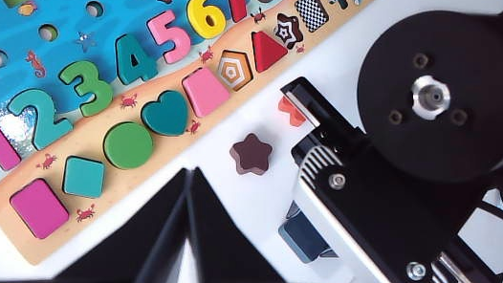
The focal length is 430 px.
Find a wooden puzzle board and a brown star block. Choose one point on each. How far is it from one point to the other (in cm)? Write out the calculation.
Wooden puzzle board: at (66, 12), depth ≈ 31.2 cm
Brown star block: at (251, 153), depth ≈ 34.9 cm
Gap in the image plane ≈ 17.2 cm
Depth gap = 34.9 − 31.2 = 3.7 cm
Distance = √(gap in the image plane² + depth gap²) = √(17.2² + 3.7²) = 17.6 cm
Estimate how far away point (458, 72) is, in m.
0.146
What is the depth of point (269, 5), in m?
0.398
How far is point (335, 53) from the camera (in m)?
0.420
